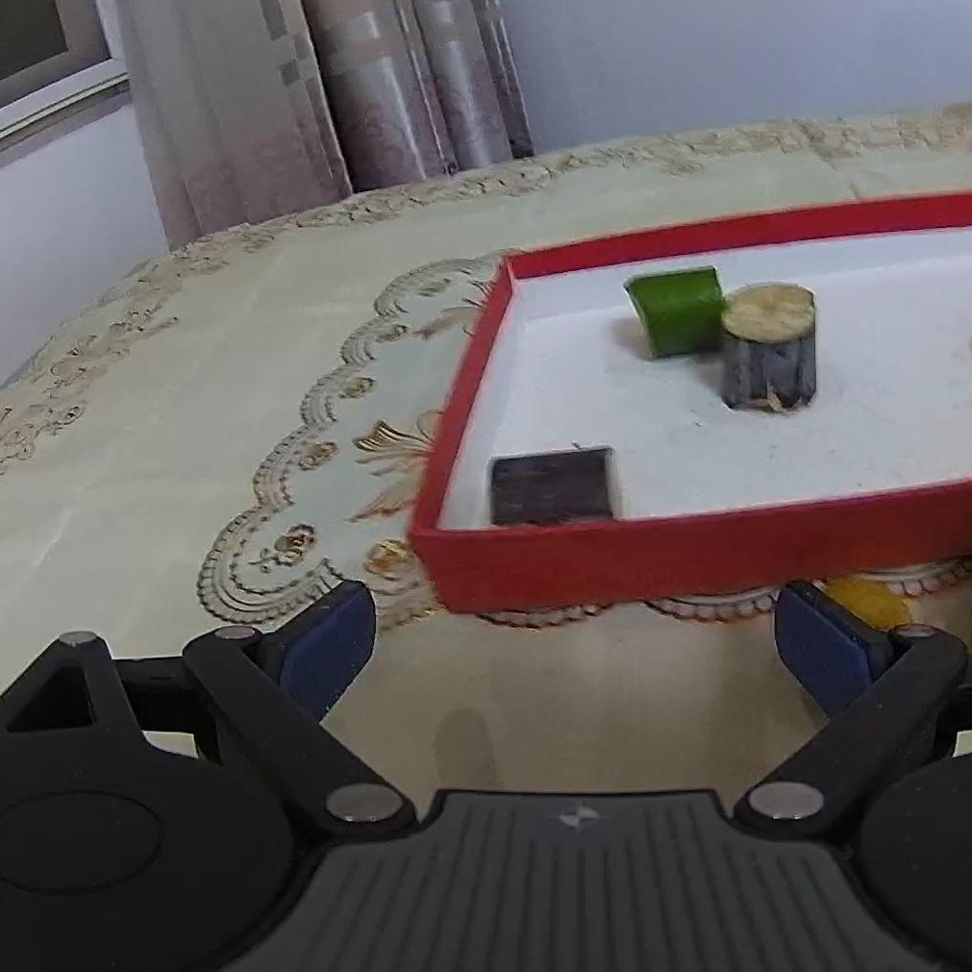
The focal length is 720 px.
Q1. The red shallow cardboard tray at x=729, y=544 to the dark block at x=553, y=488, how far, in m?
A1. 0.048

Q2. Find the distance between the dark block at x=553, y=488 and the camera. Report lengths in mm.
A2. 189

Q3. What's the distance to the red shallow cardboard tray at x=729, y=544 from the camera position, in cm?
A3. 17.4

